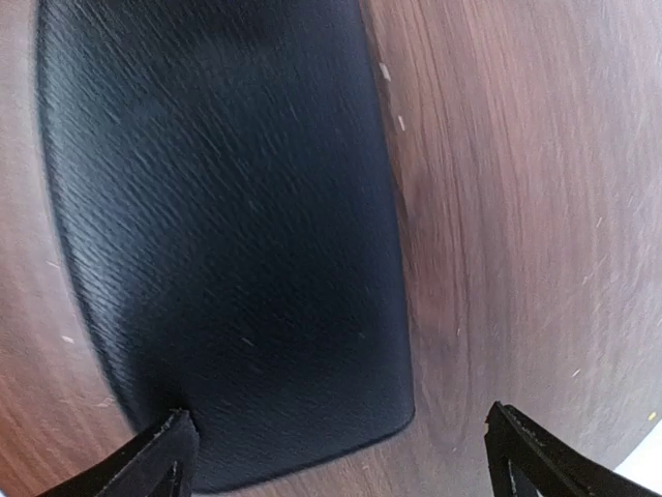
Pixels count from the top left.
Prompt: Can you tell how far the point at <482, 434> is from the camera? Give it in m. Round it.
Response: 0.18 m

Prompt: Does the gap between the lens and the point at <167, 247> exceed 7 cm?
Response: yes

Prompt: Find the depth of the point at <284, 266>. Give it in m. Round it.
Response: 0.12 m

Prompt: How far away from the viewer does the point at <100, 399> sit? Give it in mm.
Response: 117 mm

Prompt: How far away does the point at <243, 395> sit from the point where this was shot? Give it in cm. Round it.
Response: 12 cm

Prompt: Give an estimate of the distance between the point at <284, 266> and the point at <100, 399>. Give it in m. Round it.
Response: 0.10 m

